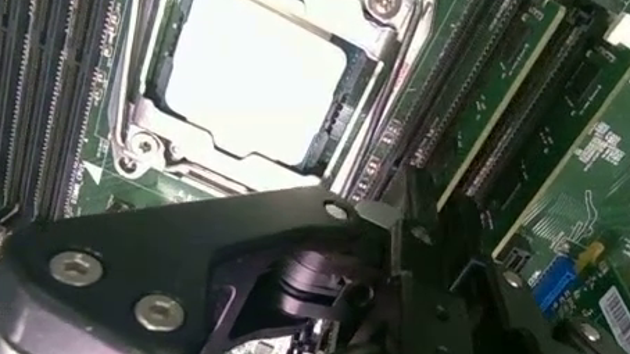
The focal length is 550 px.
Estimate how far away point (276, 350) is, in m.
0.214
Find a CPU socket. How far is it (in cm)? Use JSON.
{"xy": [272, 47], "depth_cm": 14.8}
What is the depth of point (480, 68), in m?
0.154
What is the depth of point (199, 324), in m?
0.074
